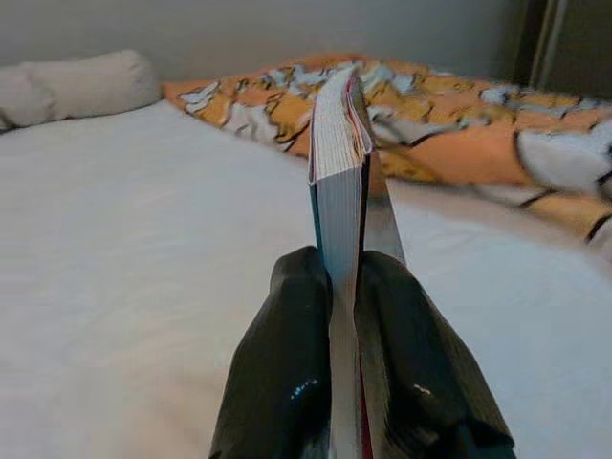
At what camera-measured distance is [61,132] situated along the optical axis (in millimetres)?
856

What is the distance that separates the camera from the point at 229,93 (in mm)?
868

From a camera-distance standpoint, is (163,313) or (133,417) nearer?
(133,417)

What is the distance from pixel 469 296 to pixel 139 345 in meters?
0.272

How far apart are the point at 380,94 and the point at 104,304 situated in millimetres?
656

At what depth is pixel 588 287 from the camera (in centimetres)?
31.4

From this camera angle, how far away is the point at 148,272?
15.69 inches

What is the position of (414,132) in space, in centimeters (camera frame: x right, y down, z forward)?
(12.6, -11.2, 45.8)

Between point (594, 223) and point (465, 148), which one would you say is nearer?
point (594, 223)

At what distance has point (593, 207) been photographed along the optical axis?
35.7 cm

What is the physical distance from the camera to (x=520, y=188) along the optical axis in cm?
40.0

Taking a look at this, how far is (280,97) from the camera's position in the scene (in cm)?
70.6

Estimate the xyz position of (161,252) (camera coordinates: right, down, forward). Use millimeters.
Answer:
(-162, 28, 428)

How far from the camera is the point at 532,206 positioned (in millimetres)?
400

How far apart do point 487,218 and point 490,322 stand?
0.163 meters

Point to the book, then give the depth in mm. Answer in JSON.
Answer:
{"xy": [340, 182], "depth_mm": 89}

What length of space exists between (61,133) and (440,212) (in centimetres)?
82.6

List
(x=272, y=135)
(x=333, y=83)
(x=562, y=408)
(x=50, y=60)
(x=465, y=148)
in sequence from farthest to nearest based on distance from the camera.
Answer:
(x=50, y=60), (x=272, y=135), (x=465, y=148), (x=562, y=408), (x=333, y=83)
